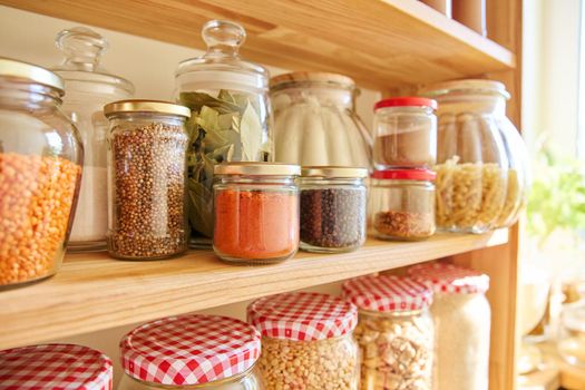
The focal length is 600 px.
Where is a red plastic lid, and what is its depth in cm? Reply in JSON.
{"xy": [406, 174], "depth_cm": 59.6}
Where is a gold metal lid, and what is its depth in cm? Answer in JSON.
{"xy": [146, 107], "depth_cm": 42.8}
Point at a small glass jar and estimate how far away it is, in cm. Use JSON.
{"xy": [146, 179], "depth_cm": 43.2}
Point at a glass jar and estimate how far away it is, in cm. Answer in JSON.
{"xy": [222, 116], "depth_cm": 49.8}
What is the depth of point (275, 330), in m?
0.535
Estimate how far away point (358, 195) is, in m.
0.512
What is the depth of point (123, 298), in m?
0.370
